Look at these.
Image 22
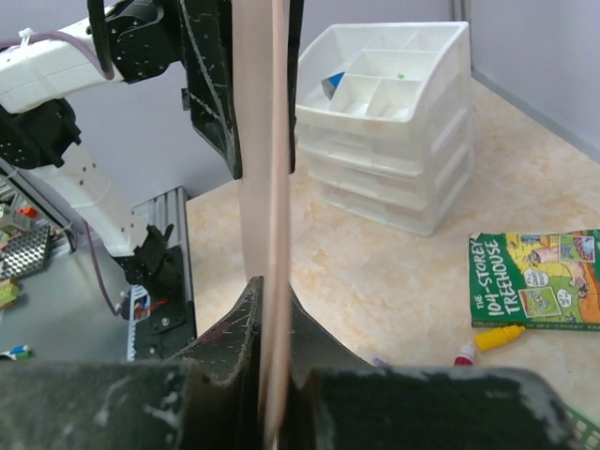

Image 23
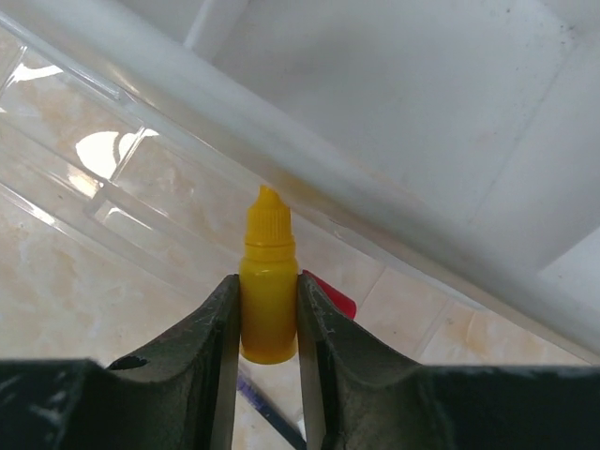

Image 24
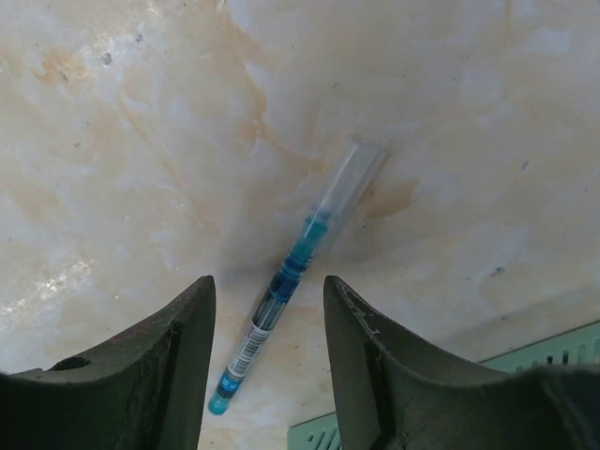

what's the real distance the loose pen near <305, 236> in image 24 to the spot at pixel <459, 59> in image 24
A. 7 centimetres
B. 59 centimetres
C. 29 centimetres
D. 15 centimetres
A

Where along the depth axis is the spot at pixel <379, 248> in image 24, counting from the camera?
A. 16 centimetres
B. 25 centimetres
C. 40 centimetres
A

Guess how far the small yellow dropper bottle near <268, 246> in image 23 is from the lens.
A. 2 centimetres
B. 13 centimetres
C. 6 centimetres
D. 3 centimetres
B

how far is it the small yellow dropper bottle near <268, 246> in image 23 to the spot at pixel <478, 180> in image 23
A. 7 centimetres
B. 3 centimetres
A

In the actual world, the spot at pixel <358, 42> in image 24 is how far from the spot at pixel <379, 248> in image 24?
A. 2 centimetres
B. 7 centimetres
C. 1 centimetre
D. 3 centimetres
B

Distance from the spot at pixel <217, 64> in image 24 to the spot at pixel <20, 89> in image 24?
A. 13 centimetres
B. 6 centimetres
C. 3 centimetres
B

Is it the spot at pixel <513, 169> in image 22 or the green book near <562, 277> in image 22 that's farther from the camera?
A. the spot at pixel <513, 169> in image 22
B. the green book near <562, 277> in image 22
A

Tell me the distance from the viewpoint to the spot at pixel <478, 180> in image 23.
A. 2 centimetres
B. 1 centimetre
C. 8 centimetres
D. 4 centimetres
C

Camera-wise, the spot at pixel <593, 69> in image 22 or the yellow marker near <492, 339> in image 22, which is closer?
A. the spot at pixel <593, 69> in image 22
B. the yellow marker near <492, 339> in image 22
B

